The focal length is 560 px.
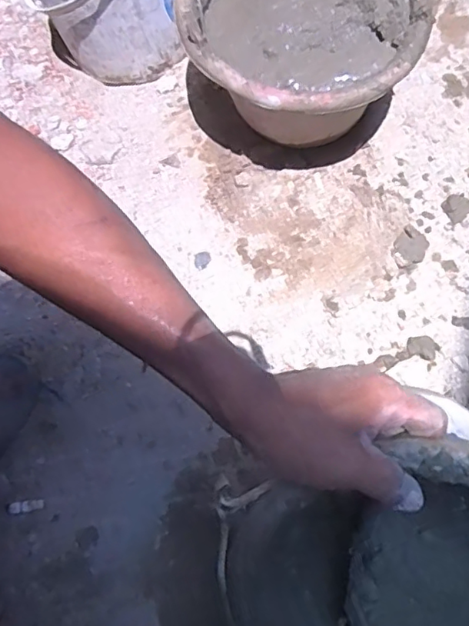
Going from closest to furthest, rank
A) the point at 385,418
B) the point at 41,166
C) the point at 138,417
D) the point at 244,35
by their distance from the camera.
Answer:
the point at 41,166 < the point at 385,418 < the point at 244,35 < the point at 138,417

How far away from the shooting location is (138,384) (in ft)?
1.97

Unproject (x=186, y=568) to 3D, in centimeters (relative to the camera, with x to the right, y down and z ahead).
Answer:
(-4.0, 22.8, 54.2)

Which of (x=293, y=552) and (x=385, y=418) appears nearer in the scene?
(x=385, y=418)

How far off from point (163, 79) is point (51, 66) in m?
0.15

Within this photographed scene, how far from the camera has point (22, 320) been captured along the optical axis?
0.63 meters

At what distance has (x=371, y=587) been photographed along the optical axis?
0.40 metres

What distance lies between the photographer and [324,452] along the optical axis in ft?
1.02

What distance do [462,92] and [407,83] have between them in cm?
6.8

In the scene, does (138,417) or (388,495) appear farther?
(138,417)

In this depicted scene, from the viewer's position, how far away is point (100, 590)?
557mm

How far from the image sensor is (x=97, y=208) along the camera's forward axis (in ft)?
1.01

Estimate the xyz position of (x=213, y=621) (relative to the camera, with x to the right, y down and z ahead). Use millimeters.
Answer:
(-14, 262, 518)

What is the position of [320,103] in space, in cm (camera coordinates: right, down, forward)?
(7.9, -19.3, 48.3)

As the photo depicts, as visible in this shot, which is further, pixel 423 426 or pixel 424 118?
pixel 424 118

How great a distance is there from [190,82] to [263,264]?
0.25 metres

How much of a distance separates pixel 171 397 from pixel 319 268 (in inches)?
8.17

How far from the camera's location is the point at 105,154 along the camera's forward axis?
66.9 centimetres

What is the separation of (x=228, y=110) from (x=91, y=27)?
17.4 cm

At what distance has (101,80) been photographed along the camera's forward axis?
0.69 m

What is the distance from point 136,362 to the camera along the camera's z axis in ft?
1.98

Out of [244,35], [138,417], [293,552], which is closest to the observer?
[293,552]

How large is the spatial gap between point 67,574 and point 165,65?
22.24 inches
